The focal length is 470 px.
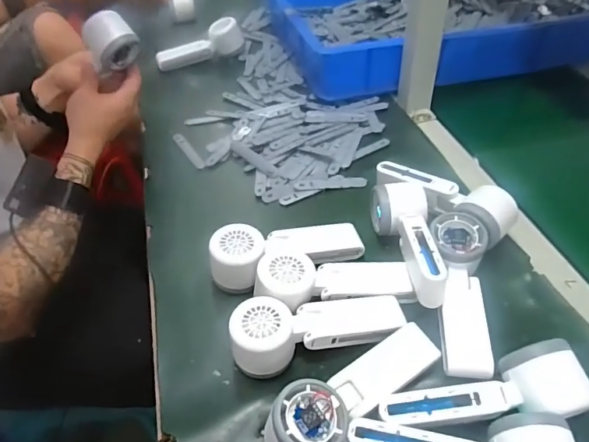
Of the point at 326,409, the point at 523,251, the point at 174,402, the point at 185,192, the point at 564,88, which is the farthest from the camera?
the point at 564,88

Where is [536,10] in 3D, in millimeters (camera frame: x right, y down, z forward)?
(402, -350, 772)

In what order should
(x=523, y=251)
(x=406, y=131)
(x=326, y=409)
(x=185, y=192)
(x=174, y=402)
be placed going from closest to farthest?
(x=326, y=409) < (x=174, y=402) < (x=523, y=251) < (x=185, y=192) < (x=406, y=131)

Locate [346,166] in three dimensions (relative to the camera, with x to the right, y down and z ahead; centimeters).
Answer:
(7.1, -7.5, 63.8)

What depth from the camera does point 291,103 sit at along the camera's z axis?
2.440 ft

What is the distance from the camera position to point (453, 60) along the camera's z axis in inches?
30.42

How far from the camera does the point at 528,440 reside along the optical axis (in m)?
0.34

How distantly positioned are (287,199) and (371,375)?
265mm

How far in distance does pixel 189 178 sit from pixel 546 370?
1.547 ft

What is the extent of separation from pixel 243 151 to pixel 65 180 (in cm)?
23.2

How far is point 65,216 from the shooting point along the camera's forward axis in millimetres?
572

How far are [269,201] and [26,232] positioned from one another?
0.29 m

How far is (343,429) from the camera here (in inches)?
13.71

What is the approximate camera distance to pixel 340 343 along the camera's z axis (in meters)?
0.43

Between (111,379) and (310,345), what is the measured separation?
0.44 m

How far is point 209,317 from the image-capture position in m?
0.48

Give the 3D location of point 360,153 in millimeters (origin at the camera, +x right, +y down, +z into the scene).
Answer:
(93, -95, 656)

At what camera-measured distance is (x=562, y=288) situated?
0.48 metres

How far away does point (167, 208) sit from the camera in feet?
1.97

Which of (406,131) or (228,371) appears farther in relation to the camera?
(406,131)

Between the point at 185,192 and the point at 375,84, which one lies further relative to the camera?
the point at 375,84

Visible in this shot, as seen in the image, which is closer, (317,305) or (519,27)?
(317,305)
